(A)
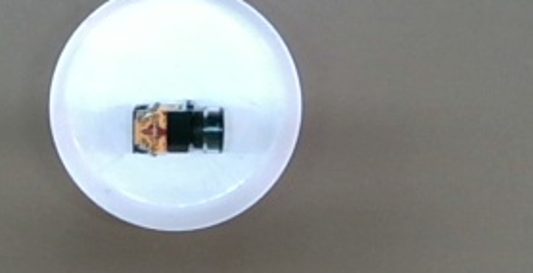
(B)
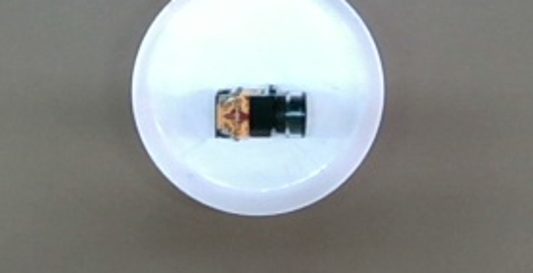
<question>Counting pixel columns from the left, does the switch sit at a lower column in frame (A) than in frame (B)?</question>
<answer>yes</answer>
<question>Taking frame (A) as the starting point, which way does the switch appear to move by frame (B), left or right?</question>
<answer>right</answer>
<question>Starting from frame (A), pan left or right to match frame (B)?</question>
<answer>left</answer>
